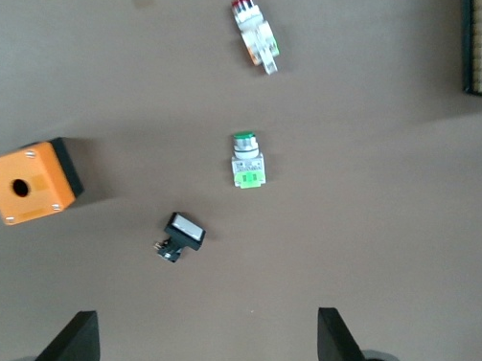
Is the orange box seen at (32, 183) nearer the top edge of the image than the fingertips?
yes
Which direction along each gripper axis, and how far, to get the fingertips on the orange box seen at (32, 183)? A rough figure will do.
8 in to the left / 1 in up / 10 in forward
